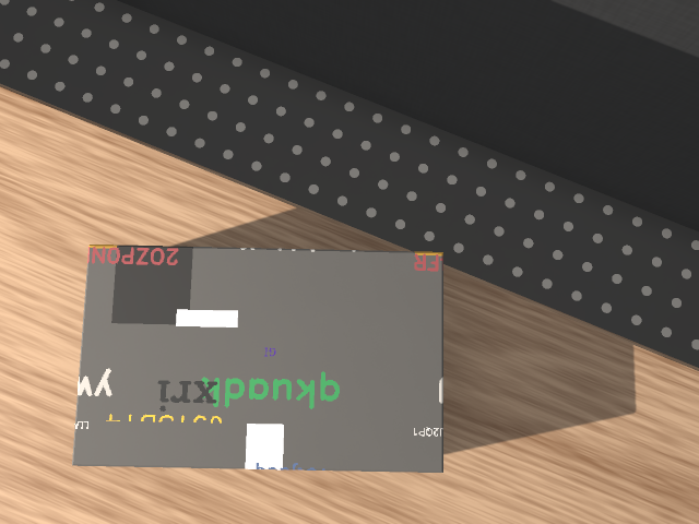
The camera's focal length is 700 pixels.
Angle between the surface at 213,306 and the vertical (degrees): 90
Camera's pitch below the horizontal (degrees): 82
